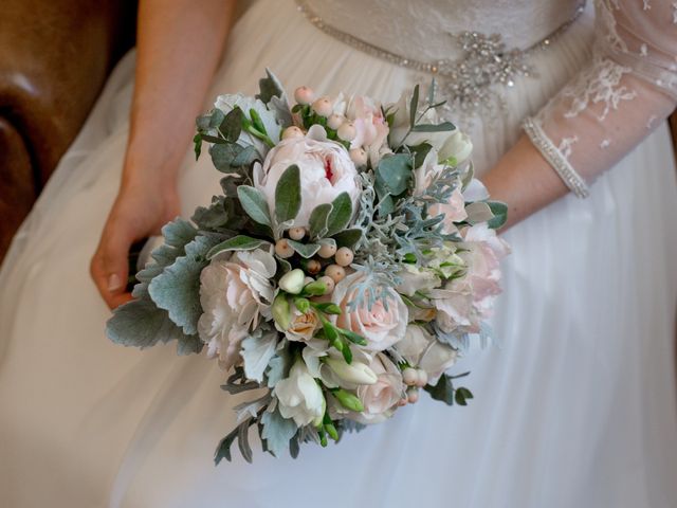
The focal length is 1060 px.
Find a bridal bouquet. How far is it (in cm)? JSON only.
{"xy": [326, 262], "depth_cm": 75.1}
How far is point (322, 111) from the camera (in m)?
0.78
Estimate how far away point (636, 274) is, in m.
1.05
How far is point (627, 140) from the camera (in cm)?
97.0
